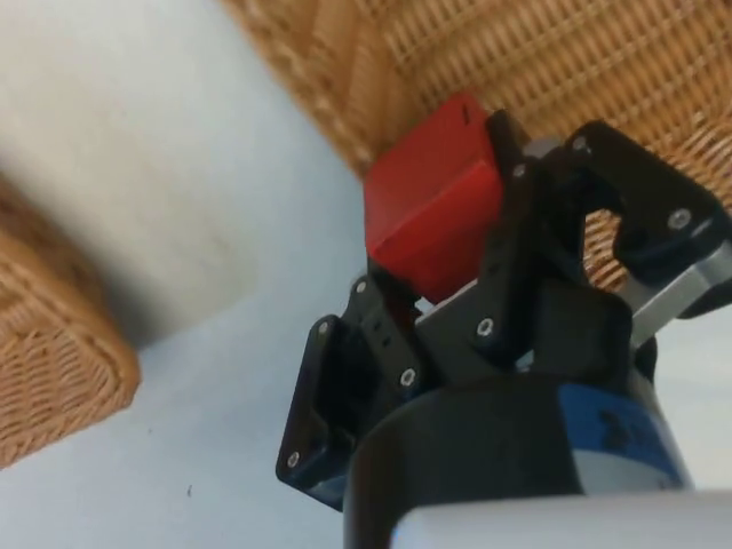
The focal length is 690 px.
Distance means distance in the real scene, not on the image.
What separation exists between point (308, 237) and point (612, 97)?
0.165 metres

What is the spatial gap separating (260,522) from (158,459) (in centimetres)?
11.2

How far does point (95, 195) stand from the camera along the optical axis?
34.9cm

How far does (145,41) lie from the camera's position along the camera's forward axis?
300mm

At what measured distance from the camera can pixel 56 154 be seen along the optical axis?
13.09 inches

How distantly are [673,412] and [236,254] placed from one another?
0.329 metres

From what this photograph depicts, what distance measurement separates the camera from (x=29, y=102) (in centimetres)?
31.4

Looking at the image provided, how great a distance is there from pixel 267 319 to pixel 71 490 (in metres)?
0.228

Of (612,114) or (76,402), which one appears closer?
(612,114)

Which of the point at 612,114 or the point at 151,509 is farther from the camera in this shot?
the point at 151,509

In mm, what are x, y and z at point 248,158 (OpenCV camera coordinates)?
(-58, -63, 340)

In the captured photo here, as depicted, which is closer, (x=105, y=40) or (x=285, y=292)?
(x=105, y=40)

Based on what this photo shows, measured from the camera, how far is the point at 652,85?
1.025ft

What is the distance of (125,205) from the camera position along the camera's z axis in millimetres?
353

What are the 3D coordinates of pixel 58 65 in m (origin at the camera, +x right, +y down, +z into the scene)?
(-0.134, -0.096, 0.304)

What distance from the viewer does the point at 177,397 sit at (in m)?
0.454

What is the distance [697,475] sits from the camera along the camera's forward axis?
0.553 meters
